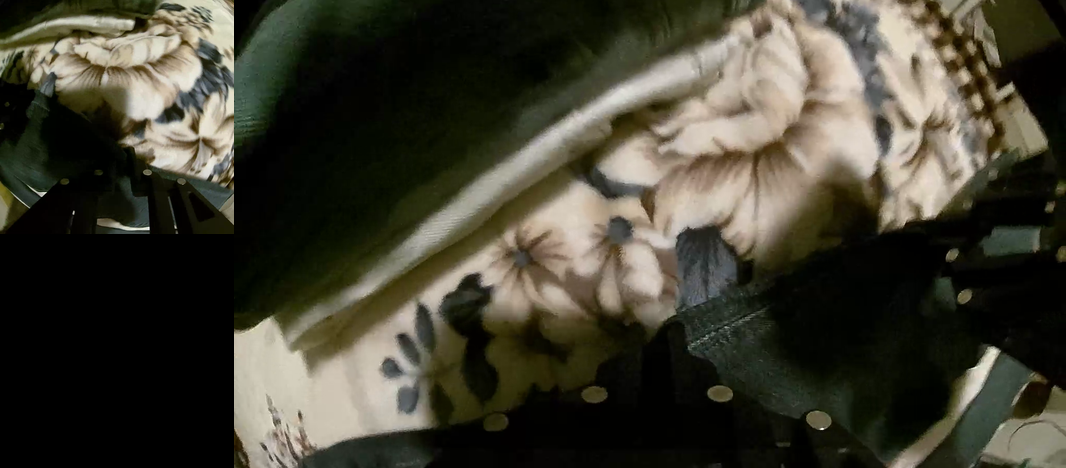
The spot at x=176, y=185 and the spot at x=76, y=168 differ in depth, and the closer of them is the spot at x=176, y=185.
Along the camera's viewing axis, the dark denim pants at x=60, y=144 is 12.5 cm out.
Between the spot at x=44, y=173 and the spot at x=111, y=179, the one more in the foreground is the spot at x=111, y=179.
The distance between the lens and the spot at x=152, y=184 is 6.4 cm.
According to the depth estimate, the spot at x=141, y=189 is 6.6 cm from the camera.
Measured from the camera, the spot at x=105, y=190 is 6.3 cm away.
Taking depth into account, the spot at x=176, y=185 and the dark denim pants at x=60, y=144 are 13.2 cm apart.
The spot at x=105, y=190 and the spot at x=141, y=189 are 2.5 cm apart.
